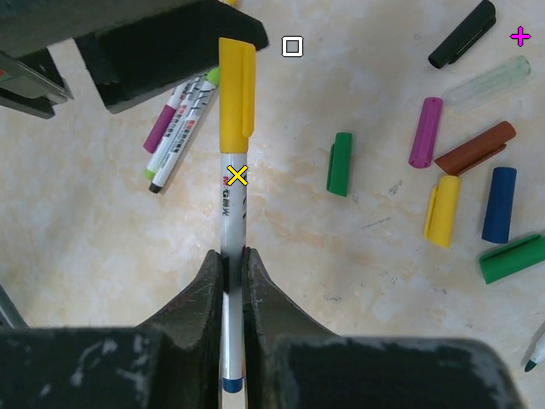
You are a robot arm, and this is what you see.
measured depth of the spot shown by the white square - 0.27 meters
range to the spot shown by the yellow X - 0.14 meters
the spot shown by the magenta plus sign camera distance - 0.22 meters
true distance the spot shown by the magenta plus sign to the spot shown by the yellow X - 0.20 meters
